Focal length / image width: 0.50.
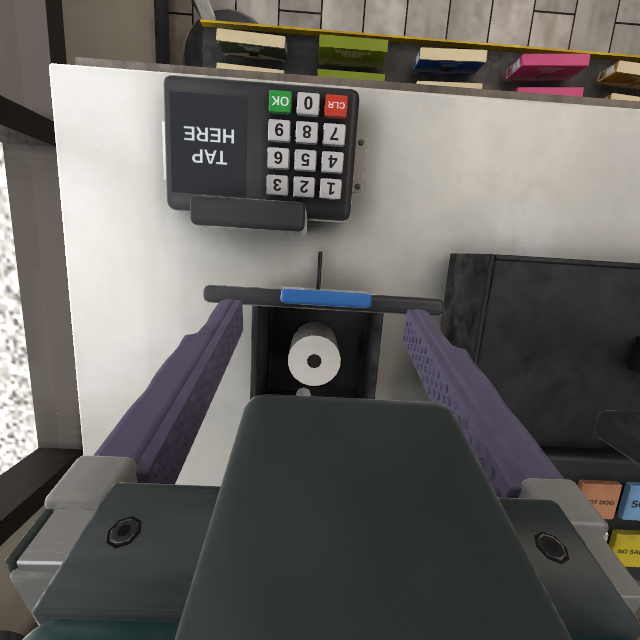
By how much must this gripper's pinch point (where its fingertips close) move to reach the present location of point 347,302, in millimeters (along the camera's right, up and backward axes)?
(13, 9, -14)

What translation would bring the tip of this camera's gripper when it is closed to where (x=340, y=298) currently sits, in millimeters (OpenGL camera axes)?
(9, 12, -14)

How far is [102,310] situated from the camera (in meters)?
0.476

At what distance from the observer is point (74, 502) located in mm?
64

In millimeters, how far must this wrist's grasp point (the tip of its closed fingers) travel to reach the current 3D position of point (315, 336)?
232

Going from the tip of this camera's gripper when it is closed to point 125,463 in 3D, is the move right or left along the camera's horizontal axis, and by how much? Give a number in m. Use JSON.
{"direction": "left", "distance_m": 0.044}

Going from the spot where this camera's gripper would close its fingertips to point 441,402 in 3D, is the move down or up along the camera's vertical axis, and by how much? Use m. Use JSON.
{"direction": "down", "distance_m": 0.029}

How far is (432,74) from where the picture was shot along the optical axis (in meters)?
0.671

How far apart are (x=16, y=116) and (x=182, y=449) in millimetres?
854

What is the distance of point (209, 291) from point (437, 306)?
0.139m

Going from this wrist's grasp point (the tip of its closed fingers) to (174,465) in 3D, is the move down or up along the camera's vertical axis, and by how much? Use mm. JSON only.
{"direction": "down", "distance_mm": 38}

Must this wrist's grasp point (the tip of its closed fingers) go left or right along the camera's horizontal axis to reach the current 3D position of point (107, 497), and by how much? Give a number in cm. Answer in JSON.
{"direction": "left", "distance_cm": 3.8}

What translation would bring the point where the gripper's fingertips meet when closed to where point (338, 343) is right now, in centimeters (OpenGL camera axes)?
(2.4, -3.4, -31.4)

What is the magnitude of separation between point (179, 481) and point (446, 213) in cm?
56.8

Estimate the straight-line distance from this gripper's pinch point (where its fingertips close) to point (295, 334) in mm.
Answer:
292

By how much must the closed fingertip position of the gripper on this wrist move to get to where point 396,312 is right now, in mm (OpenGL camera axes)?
(45, 5, -40)

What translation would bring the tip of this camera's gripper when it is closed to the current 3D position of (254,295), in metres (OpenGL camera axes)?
(-0.042, 0.015, -0.035)

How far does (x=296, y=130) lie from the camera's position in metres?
0.388

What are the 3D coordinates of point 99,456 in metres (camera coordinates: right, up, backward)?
(-0.048, -0.030, -0.073)

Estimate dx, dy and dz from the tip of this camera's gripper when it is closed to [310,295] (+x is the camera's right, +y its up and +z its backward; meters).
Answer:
(-0.007, 0.013, -0.014)
